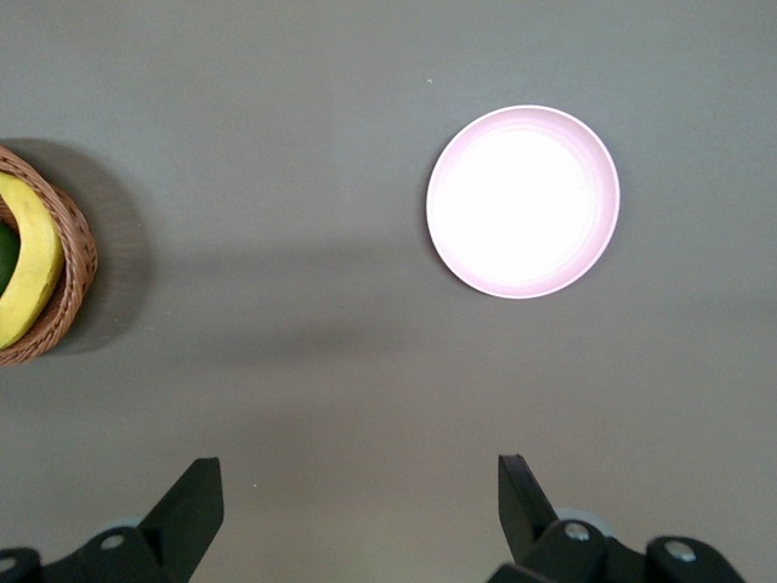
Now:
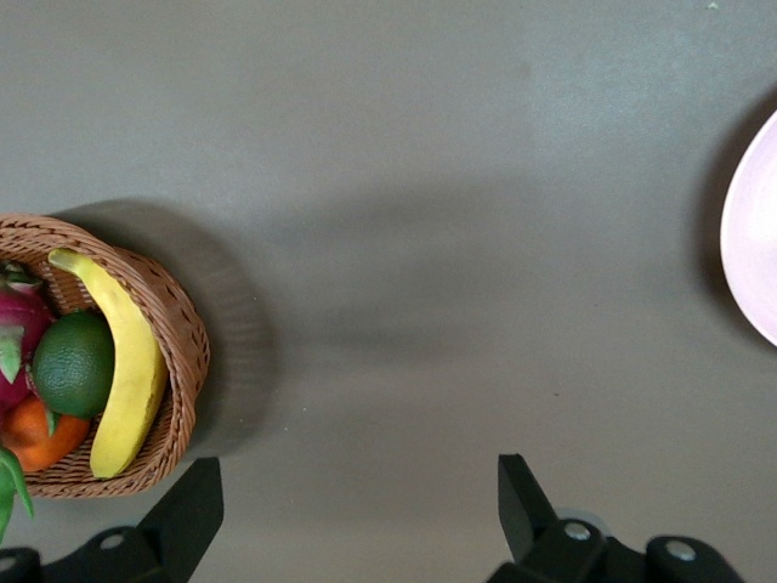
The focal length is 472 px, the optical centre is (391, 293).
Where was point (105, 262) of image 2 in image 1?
[25, 175]
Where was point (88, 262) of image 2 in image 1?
[8, 177]
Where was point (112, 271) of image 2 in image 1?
[30, 182]
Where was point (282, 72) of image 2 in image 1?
[177, 70]
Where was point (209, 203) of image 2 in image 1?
[112, 151]
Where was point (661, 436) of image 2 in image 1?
[403, 338]
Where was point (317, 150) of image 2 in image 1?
[196, 125]
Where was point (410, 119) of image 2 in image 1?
[260, 115]
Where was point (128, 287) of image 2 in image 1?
[42, 196]
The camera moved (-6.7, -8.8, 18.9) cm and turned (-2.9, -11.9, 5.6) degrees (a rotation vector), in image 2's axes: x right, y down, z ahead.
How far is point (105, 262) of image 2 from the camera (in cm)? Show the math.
In image 1: (25, 175)
Lens distortion: small
With the camera's turn undone = (25, 175) rotated by (2.9, 11.9, -5.6) degrees = (150, 194)
Disparity in y = 194 - 262 = -68 px
Pixels from centre = 194 - 293 = -99 px
Depth = (focal length * move down - pixels from centre * move ahead) / disparity = (472 * (-8.8) - (-99) * 18.9) / (-68) = (-4153.6 - (-1871.1)) / (-68) = -2282.5 / (-68) = 33.6 cm
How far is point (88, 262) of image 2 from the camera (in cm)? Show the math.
In image 1: (8, 177)
Lens distortion: small
With the camera's turn undone = (8, 177) rotated by (2.9, 11.9, -5.6) degrees = (137, 197)
Disparity in y = 197 - 262 = -65 px
Pixels from centre = 197 - 293 = -96 px
Depth = (focal length * move down - pixels from centre * move ahead) / disparity = (472 * (-8.8) - (-96) * 18.9) / (-65) = (-4153.6 - (-1814.4)) / (-65) = -2339.2 / (-65) = 36.0 cm
